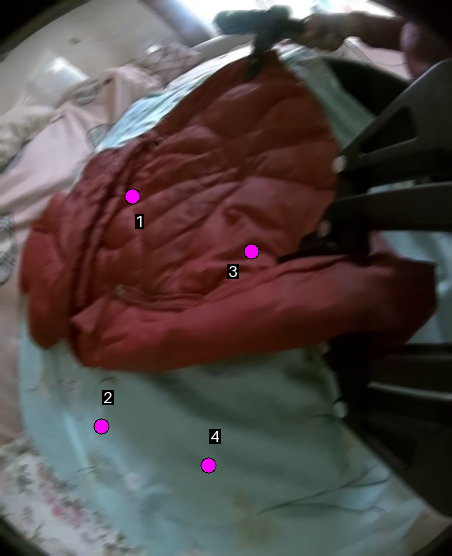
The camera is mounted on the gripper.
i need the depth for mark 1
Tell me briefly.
Relative to the camera, mark 1 sits at a depth of 11.1 inches.
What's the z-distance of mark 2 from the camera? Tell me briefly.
The z-distance from the camera to mark 2 is 8.0 inches.
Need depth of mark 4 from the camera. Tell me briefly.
Mark 4 is at a depth of 5.5 inches.
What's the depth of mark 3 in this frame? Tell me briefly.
Looking through the camera, mark 3 is about 6.7 inches away.
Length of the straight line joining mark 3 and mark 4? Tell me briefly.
Straight-line distance, mark 3 to mark 4: 7.6 inches.
